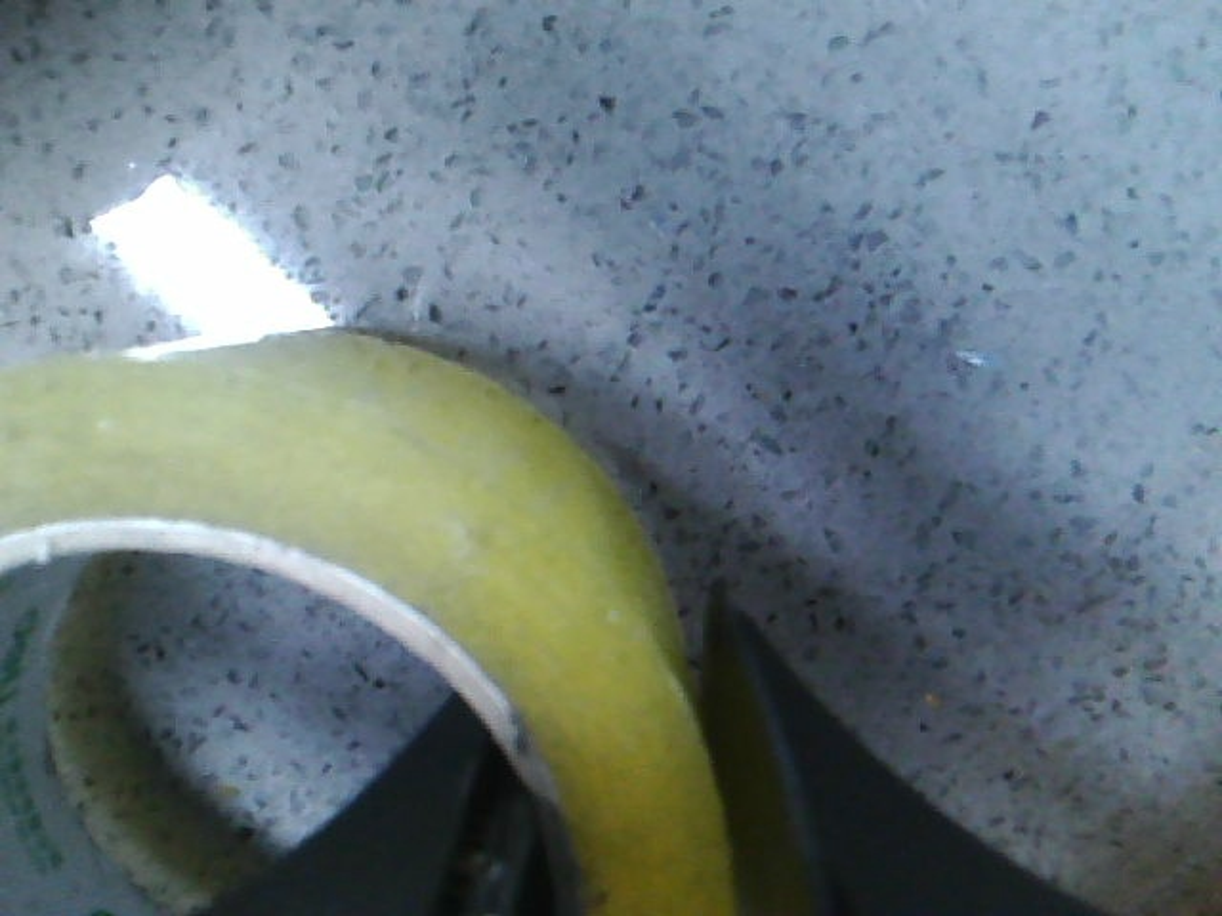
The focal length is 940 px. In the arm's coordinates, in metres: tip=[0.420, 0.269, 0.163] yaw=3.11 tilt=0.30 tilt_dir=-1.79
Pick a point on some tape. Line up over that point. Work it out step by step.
Tape: at (350, 466)
Where the gripper would land: (629, 693)
Gap right in the picture ~ -0.026 m
Gap up in the picture ~ 0.032 m
Picture right, in the arm's axes = (cos(yaw), sin(yaw)) = (cos(3.11), sin(3.11)) = (-1.000, 0.032)
Picture up, in the arm's axes = (-sin(yaw), cos(yaw)) = (-0.032, -1.000)
Move = gap right * picture right + gap up * picture up = -0.026 * (-1.000, 0.032) + 0.032 * (-0.032, -1.000) = (0.025, -0.033) m
Target = tip + move = (0.420, 0.269) + (0.025, -0.033) = (0.445, 0.236) m
Length of the move = sqrt(0.025**2 + (-0.033)**2) = 0.041 m
Lined up to begin with (within 0.02 m)? 0.041 >= 0.02, so no
